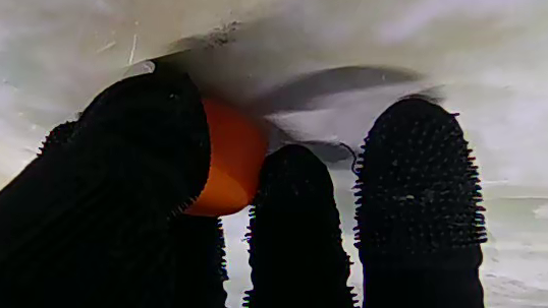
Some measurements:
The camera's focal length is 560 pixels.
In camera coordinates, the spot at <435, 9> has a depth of 8.3 cm.
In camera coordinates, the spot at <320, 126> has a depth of 11.6 cm.
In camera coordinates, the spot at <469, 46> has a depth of 8.8 cm.
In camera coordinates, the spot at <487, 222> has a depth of 14.0 cm.
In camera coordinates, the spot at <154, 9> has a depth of 9.1 cm.
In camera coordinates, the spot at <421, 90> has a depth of 10.1 cm.
